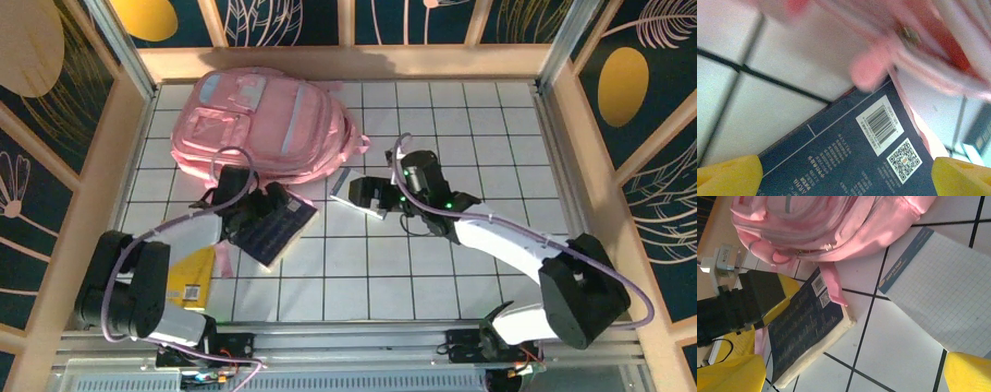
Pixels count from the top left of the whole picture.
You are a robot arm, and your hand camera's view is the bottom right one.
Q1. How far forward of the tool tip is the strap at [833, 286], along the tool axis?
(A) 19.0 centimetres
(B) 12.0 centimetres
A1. A

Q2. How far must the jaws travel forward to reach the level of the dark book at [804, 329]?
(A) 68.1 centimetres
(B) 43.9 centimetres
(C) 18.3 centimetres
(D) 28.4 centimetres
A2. C

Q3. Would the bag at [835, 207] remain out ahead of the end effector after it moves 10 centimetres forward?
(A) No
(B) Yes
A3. B

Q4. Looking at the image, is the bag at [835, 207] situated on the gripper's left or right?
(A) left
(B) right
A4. A

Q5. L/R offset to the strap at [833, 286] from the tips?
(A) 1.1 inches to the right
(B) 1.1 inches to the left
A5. B

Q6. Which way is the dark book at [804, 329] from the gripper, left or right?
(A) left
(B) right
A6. A

